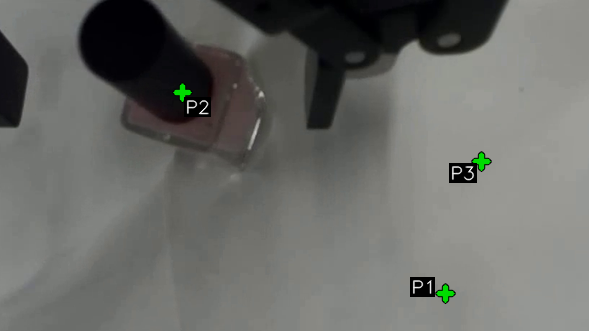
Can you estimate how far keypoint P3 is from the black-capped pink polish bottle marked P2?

93 millimetres.

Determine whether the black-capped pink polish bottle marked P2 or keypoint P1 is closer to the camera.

The black-capped pink polish bottle marked P2.

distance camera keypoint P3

167 millimetres.

